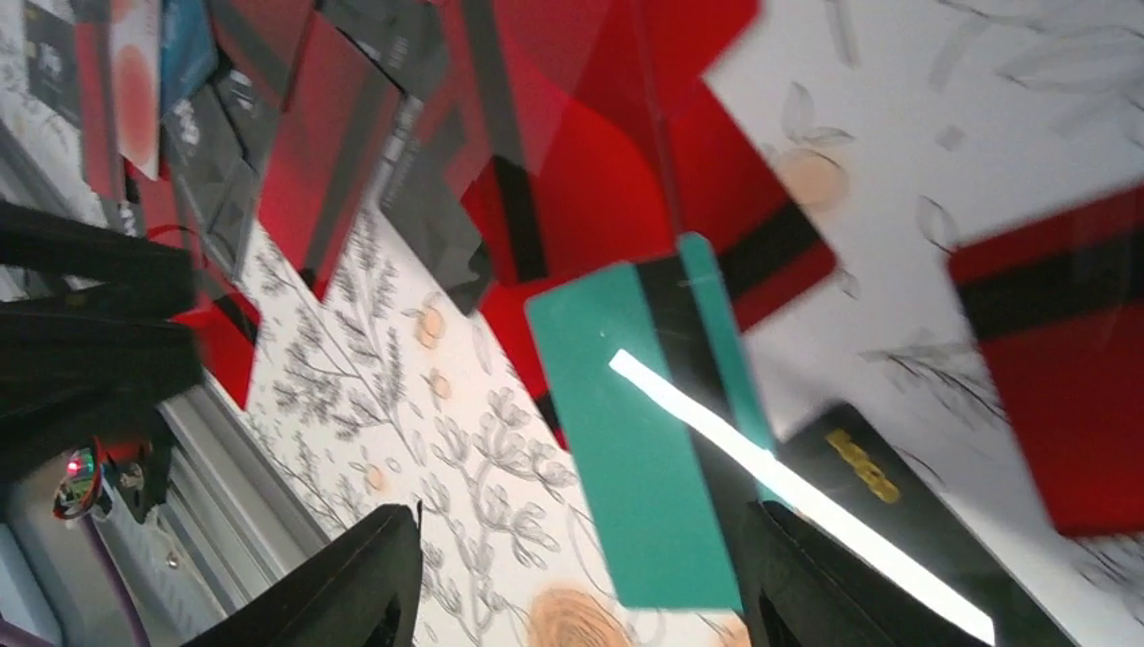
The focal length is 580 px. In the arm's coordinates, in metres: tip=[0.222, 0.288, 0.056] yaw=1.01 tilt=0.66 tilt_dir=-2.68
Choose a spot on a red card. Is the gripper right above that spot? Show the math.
Red card: pixel (1050, 279)
Spot straight below the gripper: (699, 455)
Gap right in the image ≈ 0.061 m
Gap up in the image ≈ 0.041 m
Image right, in the arm's axes = (cos(yaw), sin(yaw)) = (cos(1.01), sin(1.01)) = (0.532, 0.847)
Image up, in the arm's axes = (-sin(yaw), cos(yaw)) = (-0.847, 0.532)
Move = gap right × image right + gap up × image up = 0.061 × (0.532, 0.847) + 0.041 × (-0.847, 0.532) = (-0.002, 0.073) m
New position = tip + move = (0.222, 0.288) + (-0.002, 0.073) = (0.220, 0.361) m
Distance to move = √((-0.002)² + 0.073²) = 0.073 m
Lined up (within 0.02 m)? 0.073 ≥ 0.02, so no
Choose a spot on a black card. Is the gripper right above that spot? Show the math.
Black card: pixel (835, 452)
Spot straight below the gripper: (699, 455)
Gap right in the image ≈ 0.029 m
Gap up in the image ≈ 0.005 m
Image right, in the arm's axes = (cos(yaw), sin(yaw)) = (cos(1.01), sin(1.01)) = (0.532, 0.847)
Image up, in the arm's axes = (-sin(yaw), cos(yaw)) = (-0.847, 0.532)
Move = gap right × image right + gap up × image up = 0.029 × (0.532, 0.847) + 0.005 × (-0.847, 0.532) = (0.011, 0.027) m
New position = tip + move = (0.222, 0.288) + (0.011, 0.027) = (0.233, 0.315) m
Distance to move = √(0.011² + 0.027²) = 0.029 m
Lined up (within 0.02 m)? 0.029 ≥ 0.02, so no
